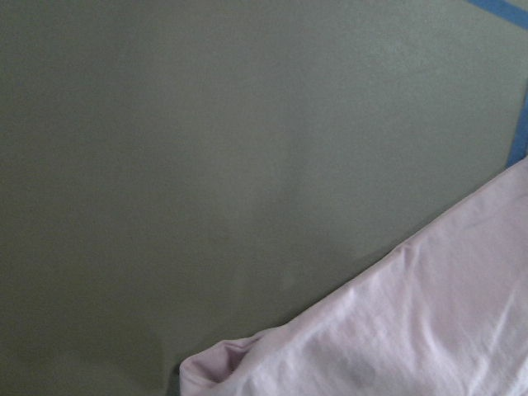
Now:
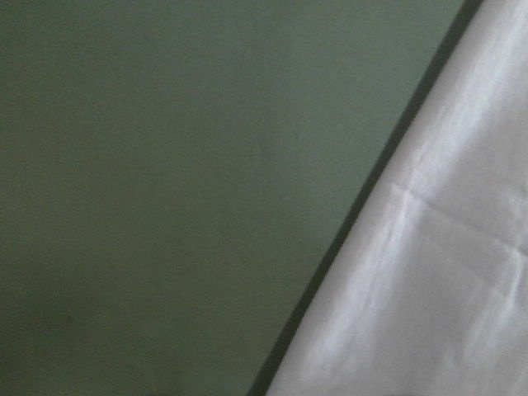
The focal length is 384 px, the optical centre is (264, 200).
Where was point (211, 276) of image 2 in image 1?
out of view
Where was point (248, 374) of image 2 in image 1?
out of view
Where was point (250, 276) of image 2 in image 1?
out of view
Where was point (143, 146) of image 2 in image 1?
out of view
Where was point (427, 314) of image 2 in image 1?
out of view
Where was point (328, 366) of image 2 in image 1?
out of view
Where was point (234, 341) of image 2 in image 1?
out of view
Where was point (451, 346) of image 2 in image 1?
out of view
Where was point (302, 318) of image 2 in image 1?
out of view
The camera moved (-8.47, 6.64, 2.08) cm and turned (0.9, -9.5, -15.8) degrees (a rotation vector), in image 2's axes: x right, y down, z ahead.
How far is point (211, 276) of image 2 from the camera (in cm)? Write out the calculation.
In image 1: out of view, so can't triangulate
Estimated depth ≈ 14.8 cm
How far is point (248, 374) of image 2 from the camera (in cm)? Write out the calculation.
In image 1: out of view, so can't triangulate
Estimated depth ≈ 14.7 cm
